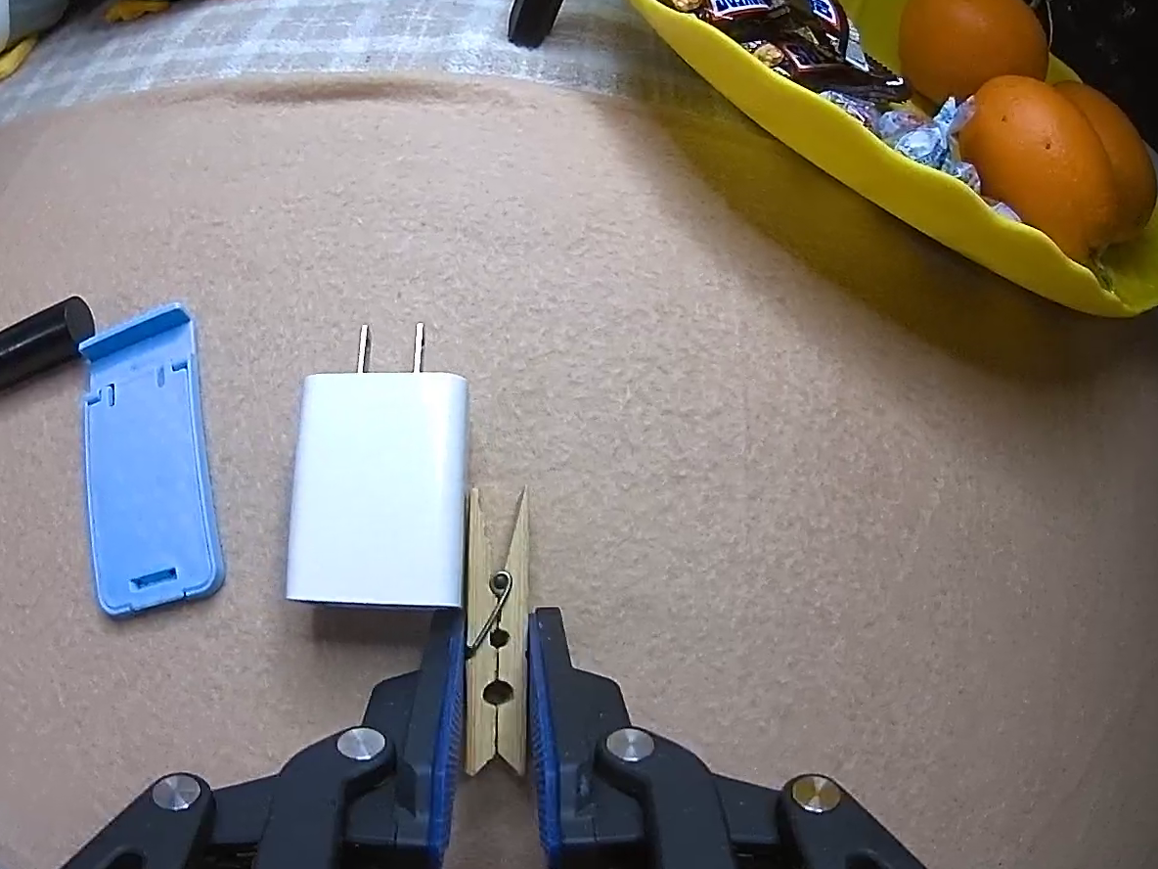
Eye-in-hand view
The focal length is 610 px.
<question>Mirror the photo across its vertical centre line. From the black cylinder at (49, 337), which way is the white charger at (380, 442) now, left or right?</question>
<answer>Left.</answer>
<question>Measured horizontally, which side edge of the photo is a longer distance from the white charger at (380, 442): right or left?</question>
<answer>Right.</answer>
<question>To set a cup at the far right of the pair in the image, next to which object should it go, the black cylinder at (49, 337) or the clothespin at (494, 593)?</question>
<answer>The clothespin.</answer>
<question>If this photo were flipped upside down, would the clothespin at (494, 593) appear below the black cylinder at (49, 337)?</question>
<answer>No.</answer>
